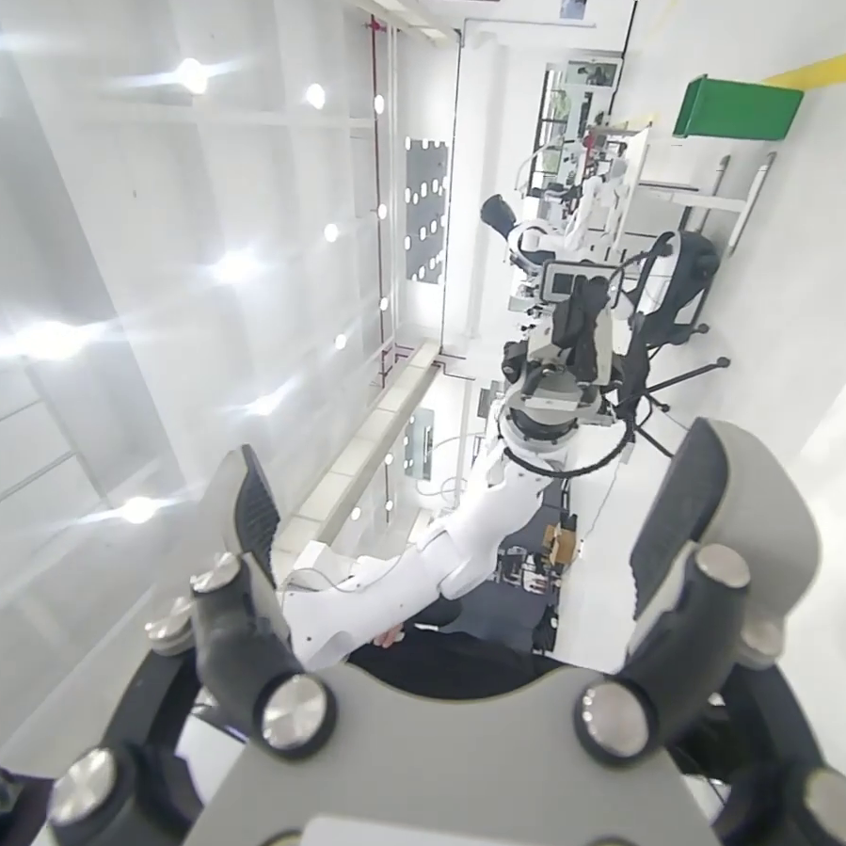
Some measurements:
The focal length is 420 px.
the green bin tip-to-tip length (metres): 0.50
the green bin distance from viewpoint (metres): 1.98
